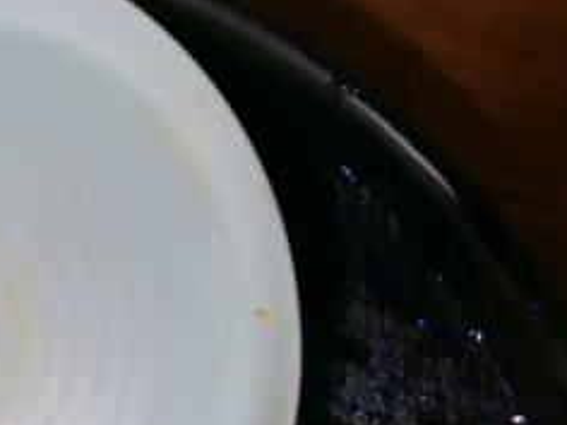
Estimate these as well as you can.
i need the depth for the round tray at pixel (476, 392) Roughly 0.174 m from the viewpoint.
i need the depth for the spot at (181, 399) Roughly 0.177 m from the viewpoint.
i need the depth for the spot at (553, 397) Roughly 0.165 m from the viewpoint.
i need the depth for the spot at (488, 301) Roughly 0.169 m from the viewpoint.
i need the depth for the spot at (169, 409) Roughly 0.177 m from the viewpoint.
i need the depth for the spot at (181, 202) Roughly 0.180 m from the viewpoint.
